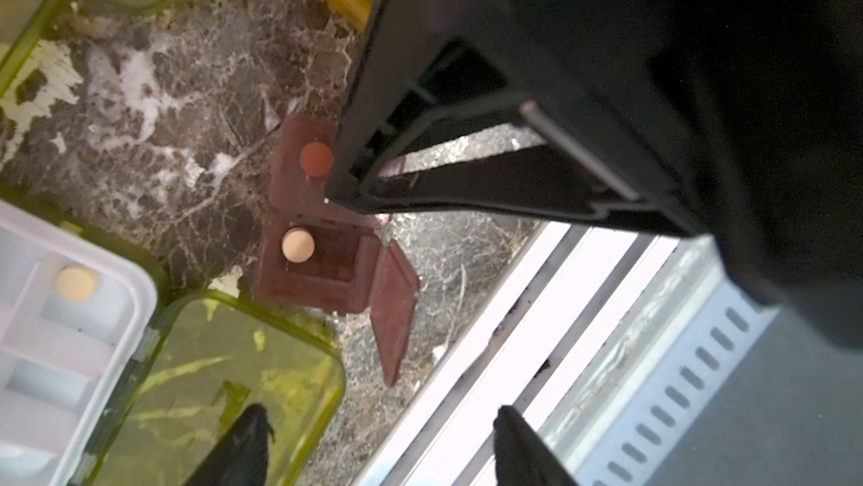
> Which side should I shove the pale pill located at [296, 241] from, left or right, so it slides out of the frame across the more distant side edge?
Left
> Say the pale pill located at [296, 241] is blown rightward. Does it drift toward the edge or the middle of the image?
The middle
